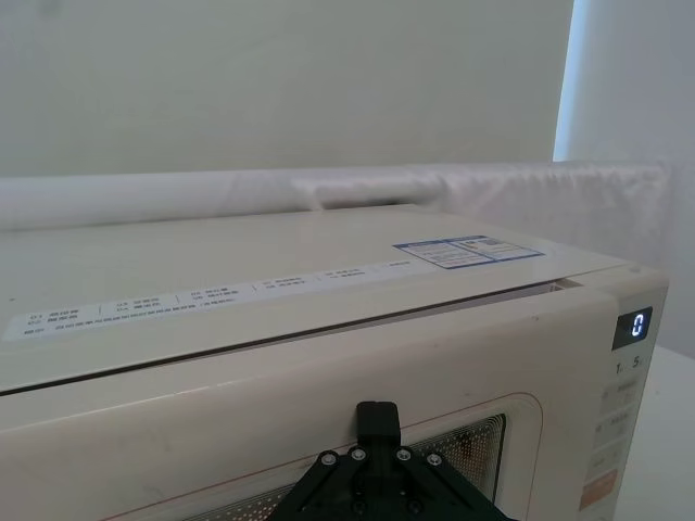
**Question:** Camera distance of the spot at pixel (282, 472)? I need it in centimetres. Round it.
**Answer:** Somewhere near 17 cm.

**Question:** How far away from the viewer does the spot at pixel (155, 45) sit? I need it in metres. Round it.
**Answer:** Looks like 0.46 m.

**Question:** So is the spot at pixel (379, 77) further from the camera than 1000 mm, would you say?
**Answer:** no

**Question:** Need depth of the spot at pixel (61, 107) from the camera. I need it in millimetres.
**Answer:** Estimated at 429 mm.

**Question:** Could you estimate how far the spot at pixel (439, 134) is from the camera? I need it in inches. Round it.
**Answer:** Around 27 in.

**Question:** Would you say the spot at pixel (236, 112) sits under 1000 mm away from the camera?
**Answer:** yes

